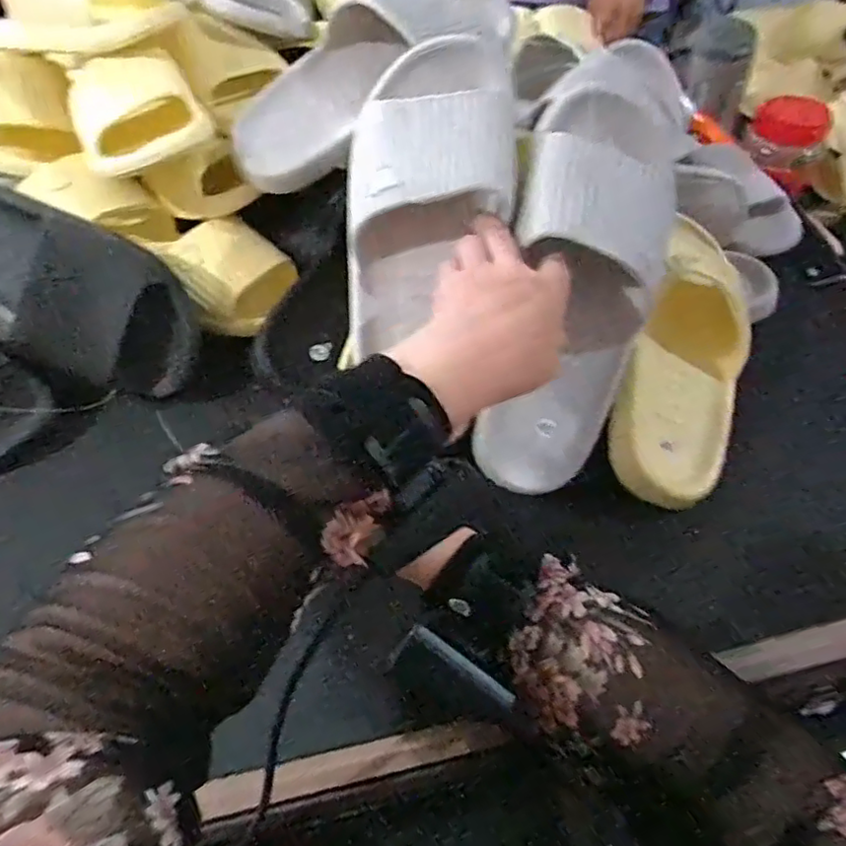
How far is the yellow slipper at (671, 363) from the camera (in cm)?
45.7
